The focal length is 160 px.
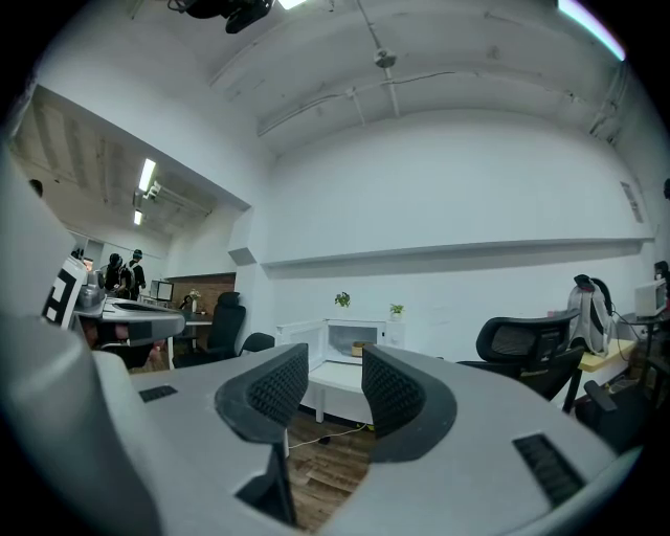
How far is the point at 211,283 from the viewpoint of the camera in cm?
237.5

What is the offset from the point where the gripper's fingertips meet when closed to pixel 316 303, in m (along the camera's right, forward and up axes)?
(-0.138, 1.325, -0.290)

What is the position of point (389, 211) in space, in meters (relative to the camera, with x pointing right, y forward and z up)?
(0.447, 1.146, 0.420)

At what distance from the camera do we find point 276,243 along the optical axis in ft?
5.270

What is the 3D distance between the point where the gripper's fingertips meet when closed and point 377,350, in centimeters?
3.9

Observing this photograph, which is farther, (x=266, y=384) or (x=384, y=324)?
(x=384, y=324)

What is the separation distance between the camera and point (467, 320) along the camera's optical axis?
88.6cm

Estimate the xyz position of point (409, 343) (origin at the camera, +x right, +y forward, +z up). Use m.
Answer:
(0.572, 1.027, -0.575)

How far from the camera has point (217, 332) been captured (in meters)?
1.429

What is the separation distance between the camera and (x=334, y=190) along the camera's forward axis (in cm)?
143.8

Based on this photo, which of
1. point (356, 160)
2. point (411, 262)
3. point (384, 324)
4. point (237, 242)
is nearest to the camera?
point (384, 324)

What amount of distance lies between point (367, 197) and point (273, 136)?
169.8 centimetres

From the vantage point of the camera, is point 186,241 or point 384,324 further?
point 186,241

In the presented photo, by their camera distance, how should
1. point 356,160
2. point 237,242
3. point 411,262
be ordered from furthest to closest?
point 237,242 > point 356,160 > point 411,262

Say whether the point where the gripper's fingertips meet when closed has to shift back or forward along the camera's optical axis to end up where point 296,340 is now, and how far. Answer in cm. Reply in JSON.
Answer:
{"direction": "forward", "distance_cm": 53.8}

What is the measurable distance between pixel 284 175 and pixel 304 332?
6.474 feet

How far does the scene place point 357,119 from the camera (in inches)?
58.39

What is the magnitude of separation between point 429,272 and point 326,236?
0.888m

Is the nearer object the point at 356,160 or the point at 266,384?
the point at 266,384

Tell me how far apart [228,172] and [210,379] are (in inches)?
82.03

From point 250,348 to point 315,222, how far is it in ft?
4.362

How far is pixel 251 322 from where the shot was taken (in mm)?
1479

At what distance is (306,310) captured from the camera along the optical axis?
1464mm

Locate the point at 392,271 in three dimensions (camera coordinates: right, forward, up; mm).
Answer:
(473, 1201, -44)

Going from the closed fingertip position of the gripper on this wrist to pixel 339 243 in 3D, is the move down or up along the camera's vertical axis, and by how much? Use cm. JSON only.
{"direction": "up", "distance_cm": 23.8}

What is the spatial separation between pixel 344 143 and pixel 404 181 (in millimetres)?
931

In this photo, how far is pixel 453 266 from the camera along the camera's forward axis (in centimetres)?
100.3
